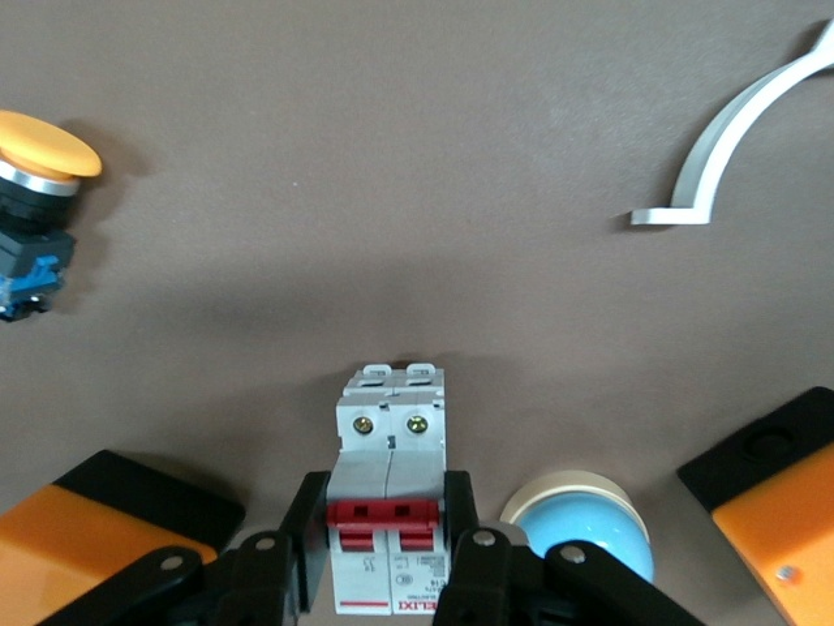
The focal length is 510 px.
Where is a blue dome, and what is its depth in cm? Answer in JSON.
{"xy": [580, 522], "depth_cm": 19.7}
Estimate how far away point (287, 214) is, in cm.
21.0
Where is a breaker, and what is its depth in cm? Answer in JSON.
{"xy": [390, 425], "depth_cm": 16.3}
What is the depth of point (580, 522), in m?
0.197
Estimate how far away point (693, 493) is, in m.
0.206
